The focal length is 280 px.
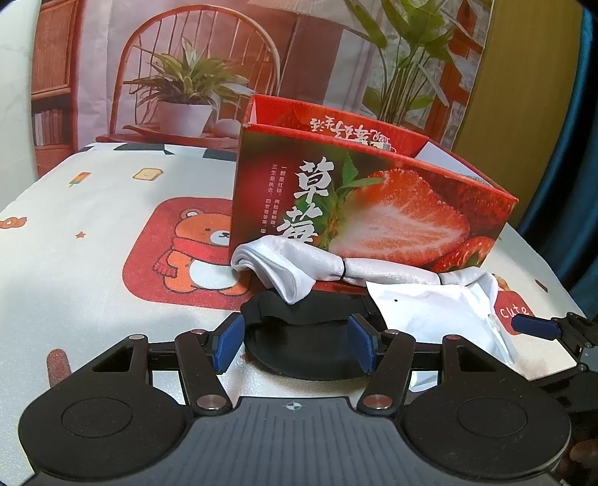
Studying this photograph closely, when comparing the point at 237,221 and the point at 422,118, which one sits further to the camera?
the point at 422,118

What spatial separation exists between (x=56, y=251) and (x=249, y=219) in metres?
0.209

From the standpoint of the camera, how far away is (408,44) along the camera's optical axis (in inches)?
20.81

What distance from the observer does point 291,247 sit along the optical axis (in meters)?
0.240

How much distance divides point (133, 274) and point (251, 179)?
0.440 ft

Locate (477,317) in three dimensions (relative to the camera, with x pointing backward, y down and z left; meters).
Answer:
(-0.238, 0.074, -0.183)

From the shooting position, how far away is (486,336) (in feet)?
0.670

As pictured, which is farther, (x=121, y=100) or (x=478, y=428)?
(x=121, y=100)

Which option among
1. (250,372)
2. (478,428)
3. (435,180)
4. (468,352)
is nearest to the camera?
(478,428)

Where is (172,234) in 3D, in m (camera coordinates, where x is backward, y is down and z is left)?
(-0.275, -0.009, 0.133)

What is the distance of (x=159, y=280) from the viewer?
221 millimetres

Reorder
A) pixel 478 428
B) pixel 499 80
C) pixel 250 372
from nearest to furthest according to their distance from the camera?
pixel 478 428 < pixel 250 372 < pixel 499 80

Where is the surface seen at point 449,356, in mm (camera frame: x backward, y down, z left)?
(-79, 37, -51)

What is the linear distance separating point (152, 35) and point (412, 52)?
2.058 feet

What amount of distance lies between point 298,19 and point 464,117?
51.4 centimetres

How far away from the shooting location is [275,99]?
376mm

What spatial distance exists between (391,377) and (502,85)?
85.9cm

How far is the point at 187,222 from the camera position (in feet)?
0.982

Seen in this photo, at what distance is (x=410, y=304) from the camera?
0.229 metres

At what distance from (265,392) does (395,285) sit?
6.10 inches

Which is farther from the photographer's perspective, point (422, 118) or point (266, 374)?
point (422, 118)

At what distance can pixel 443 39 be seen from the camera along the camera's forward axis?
512 mm

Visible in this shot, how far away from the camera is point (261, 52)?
20.93 inches
